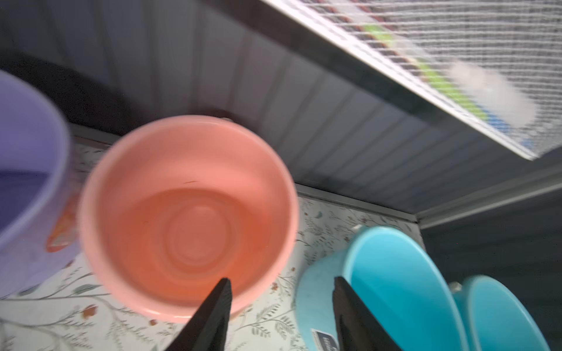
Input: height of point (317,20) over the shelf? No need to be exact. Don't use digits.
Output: Thirty-five centimetres
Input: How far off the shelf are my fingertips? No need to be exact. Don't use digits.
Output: Thirty centimetres
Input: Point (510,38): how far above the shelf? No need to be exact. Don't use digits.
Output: Forty centimetres
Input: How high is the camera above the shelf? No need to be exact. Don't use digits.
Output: Forty centimetres
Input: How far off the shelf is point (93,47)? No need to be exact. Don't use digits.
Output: Seventeen centimetres
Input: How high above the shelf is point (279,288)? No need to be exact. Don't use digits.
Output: Zero centimetres
